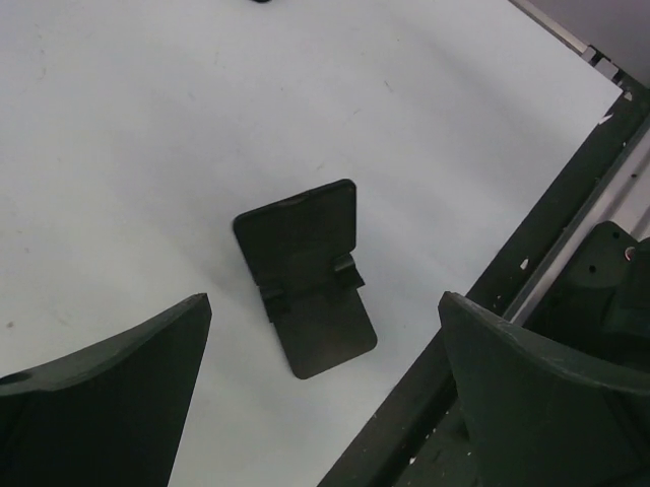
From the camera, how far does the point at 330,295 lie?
12.07 inches

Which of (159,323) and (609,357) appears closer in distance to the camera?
(159,323)

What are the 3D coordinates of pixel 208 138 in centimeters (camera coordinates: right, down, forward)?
(-10.1, -9.2, 33.5)

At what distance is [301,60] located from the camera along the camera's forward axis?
1.176ft

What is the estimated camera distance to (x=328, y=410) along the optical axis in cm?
29.7

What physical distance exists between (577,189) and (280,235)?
29.4cm

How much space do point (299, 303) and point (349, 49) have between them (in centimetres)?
23.9

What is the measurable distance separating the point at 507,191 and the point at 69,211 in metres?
0.366

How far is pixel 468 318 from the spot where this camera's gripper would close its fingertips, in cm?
5.4

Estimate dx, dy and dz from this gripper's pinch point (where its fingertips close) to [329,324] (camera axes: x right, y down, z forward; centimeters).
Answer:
(0.3, 4.2, 15.5)

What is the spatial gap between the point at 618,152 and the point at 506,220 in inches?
5.61

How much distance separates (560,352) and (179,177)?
306 millimetres

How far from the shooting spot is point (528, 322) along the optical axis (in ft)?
1.061

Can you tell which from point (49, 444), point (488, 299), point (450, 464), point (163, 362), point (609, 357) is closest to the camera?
point (49, 444)

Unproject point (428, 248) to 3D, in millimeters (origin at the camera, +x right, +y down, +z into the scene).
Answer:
(83, 1, 332)

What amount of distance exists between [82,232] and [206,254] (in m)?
0.098

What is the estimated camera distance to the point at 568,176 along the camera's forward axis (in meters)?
0.361

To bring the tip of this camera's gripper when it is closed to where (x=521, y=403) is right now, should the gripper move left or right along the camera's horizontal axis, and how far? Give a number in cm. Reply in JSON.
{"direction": "right", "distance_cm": 4.4}

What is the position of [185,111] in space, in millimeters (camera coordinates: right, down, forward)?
(-123, -116, 338)

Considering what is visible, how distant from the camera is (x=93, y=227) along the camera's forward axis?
0.310 meters

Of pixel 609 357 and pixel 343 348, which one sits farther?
pixel 343 348

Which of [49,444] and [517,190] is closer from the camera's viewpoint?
[49,444]

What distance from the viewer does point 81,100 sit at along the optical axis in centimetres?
33.1

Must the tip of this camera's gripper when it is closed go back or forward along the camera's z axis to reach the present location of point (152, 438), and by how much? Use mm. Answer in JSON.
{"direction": "back", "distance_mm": 47}

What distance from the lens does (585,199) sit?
0.360m

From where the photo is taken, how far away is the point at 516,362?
88 mm

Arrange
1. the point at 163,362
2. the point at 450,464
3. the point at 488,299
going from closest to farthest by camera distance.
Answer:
1. the point at 163,362
2. the point at 450,464
3. the point at 488,299
